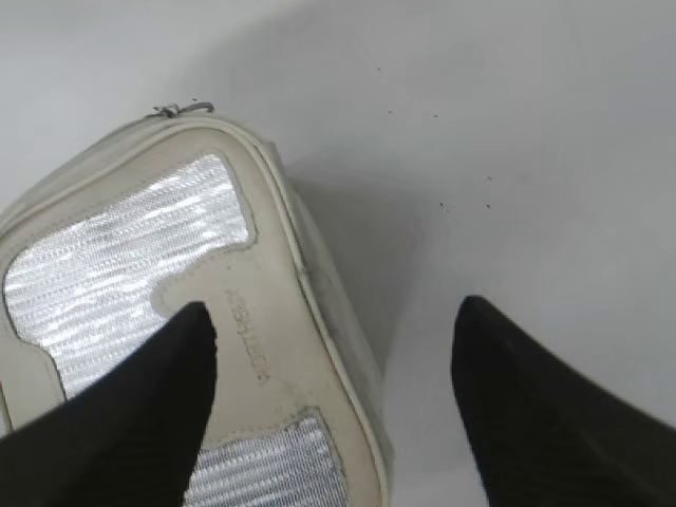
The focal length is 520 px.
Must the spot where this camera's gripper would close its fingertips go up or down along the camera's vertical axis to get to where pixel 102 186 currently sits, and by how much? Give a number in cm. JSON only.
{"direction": "up", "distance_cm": 4.7}

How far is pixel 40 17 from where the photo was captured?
37.4cm

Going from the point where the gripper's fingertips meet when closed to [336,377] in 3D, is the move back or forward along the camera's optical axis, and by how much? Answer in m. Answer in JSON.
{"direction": "forward", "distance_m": 0.080}

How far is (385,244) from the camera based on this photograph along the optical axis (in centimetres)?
34.1

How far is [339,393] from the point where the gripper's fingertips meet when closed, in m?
0.087

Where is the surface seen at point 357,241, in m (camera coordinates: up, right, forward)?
(-0.005, 0.011, 0.342)

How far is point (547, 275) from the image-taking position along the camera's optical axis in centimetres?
33.0

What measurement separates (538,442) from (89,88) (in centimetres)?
37.8

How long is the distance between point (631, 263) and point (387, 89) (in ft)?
0.628

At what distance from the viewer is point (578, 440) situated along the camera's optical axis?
0.067m

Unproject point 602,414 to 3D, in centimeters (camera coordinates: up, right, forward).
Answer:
(-2.6, 3.7, 7.4)

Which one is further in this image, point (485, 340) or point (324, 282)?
point (324, 282)

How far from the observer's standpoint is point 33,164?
363 mm

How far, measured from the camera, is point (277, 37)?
0.359 metres

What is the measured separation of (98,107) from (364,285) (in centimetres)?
22.3

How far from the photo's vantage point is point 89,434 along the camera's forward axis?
70mm

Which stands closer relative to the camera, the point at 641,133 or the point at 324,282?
the point at 324,282

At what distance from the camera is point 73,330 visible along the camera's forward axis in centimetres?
23.1

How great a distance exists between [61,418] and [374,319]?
27.0 centimetres

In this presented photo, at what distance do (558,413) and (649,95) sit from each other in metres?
0.331

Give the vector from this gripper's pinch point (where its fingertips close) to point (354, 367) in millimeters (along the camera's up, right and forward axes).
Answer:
(-28, 7, 88)

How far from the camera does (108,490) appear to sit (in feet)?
0.221

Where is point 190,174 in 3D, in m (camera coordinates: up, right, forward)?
(0.027, -0.068, 0.235)

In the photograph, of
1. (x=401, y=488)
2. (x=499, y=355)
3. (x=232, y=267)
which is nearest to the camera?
(x=499, y=355)

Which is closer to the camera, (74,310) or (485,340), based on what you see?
(485,340)

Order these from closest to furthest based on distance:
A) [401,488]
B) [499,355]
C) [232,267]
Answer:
1. [499,355]
2. [232,267]
3. [401,488]
